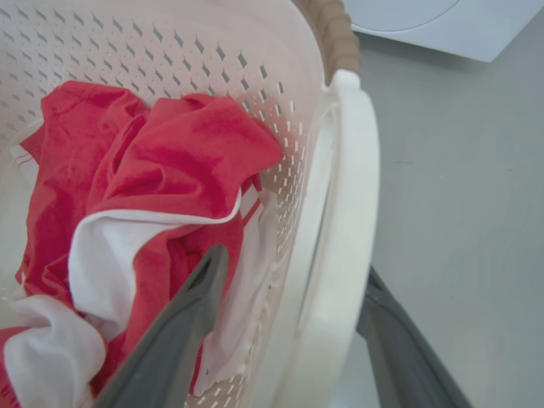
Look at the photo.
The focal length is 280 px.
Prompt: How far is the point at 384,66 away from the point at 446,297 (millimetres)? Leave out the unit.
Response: 189

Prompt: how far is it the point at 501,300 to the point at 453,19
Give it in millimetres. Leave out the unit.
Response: 205

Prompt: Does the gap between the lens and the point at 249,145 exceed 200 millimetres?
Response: no

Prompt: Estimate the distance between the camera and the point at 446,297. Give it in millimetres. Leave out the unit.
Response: 184

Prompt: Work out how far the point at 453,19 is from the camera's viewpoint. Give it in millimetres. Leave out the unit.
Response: 207

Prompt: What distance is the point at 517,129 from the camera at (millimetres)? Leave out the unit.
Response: 216

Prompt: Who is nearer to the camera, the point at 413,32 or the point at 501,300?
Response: point at 501,300

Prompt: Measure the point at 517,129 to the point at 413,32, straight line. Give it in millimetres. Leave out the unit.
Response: 112

